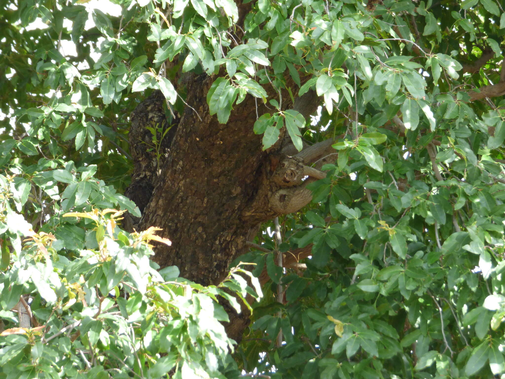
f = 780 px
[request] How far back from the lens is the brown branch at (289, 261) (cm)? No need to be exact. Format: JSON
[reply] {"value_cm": 229}
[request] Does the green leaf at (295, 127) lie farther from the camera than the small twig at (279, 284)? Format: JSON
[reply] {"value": false}
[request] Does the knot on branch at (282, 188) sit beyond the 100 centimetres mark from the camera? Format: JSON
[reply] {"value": true}
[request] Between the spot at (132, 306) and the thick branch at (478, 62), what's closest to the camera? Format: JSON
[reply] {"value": "spot at (132, 306)"}
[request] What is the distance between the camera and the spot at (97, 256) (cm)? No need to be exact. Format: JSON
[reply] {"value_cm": 141}
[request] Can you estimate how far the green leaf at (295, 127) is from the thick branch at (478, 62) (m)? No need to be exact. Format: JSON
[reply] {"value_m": 0.96}
